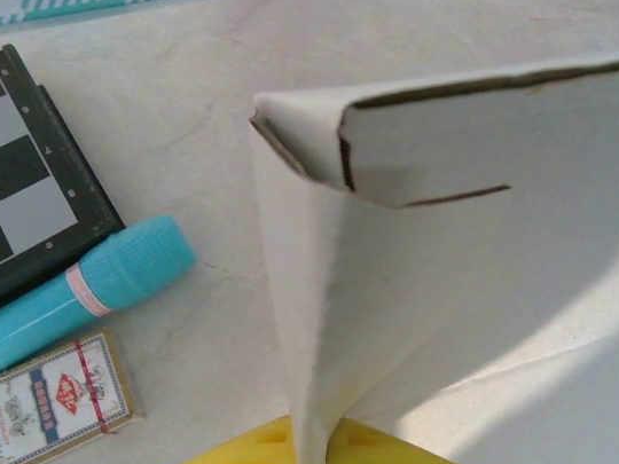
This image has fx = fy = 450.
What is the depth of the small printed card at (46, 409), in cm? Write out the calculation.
True span ≈ 5.8 cm
Opposite edges: (26, 363), (65, 450)
Span in the image = √((65 − 26)² + (450 − 363)²) = 95 px
Depth = focal length × true span / span in the image = 450 × 5.8 / 95 = 27.5 cm
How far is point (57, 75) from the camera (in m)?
0.369
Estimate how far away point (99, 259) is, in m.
0.264
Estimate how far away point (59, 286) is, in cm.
26.4
